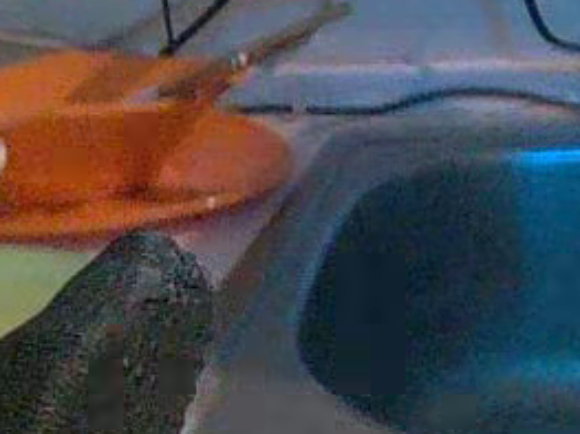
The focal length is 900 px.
From the viewpoint of this photo, point column 312, row 289 is 0.371 meters away.
By my estimate, point column 219, row 391 is 0.289 meters from the camera.
Looking through the camera, point column 303, row 126 is about 0.614 meters away.
Checking point column 477, row 384 against point column 60, row 25, the farther from the camera turns out to be point column 60, row 25.
The image puts point column 54, row 364 at a depth of 0.075 meters.
